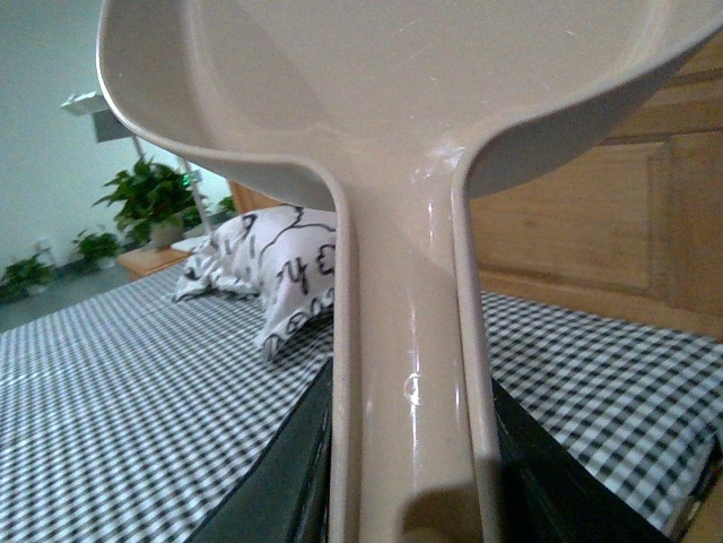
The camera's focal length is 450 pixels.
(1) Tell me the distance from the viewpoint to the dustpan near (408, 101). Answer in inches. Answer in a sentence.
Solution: The dustpan near (408, 101) appears at a camera distance of 6.7in.
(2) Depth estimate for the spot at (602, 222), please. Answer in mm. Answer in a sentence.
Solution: The spot at (602, 222) appears at a camera distance of 641mm.
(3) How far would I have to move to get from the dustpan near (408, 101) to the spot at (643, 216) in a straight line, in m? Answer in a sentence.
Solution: The real-world distance between the dustpan near (408, 101) and the spot at (643, 216) is approximately 0.557m.
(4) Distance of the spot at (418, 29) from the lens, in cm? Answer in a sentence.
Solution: Along the camera's viewing axis, the spot at (418, 29) is 17.5cm out.
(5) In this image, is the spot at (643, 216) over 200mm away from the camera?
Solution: yes
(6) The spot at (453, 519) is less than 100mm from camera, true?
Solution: yes
